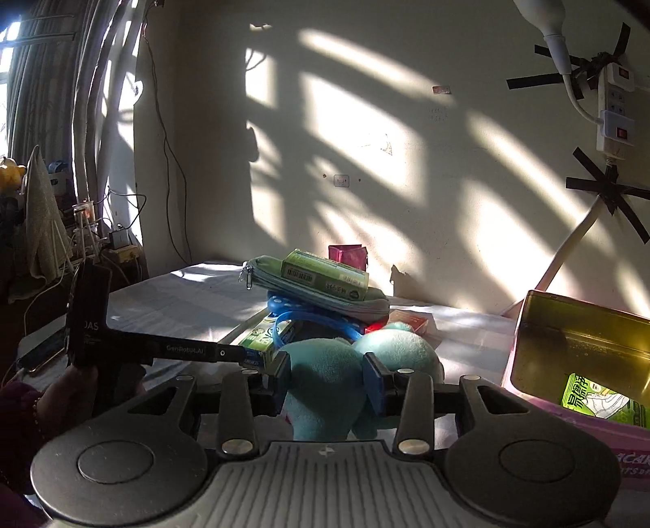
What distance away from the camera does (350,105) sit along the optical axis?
496 millimetres

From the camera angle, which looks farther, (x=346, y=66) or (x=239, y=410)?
(x=346, y=66)

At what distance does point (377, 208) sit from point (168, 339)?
0.435 metres

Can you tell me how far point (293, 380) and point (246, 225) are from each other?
66.4cm

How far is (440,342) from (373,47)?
0.530 metres

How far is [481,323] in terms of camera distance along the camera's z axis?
1.504 ft

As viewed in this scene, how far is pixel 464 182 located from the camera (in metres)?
0.446

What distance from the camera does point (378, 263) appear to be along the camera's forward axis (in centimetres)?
58.3

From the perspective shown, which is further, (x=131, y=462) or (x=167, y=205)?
(x=167, y=205)

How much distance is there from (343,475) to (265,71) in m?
0.740

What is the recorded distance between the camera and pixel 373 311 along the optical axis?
421 millimetres

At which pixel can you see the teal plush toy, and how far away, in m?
[325, 390], 0.122 m

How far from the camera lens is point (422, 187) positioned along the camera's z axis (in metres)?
0.488

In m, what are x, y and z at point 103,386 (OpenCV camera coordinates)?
(-0.189, 0.084, 0.192)

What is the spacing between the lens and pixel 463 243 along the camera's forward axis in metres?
0.484

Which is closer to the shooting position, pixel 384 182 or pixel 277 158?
pixel 384 182

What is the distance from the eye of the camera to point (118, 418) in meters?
0.056

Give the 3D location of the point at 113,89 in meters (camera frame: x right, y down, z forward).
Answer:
(-0.723, -0.665, 0.658)

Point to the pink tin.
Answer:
(585, 427)
